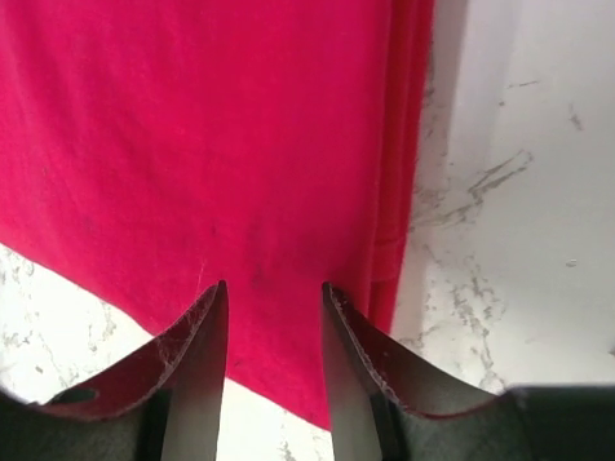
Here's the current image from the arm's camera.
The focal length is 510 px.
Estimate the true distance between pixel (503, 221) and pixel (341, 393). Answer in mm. 68 millimeters
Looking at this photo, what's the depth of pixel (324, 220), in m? 0.149 meters
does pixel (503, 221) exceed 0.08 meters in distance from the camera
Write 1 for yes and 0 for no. 1
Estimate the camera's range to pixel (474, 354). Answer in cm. 15.9 centimeters
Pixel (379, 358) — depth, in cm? 9.3 centimeters
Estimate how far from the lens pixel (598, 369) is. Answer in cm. 14.0 centimeters
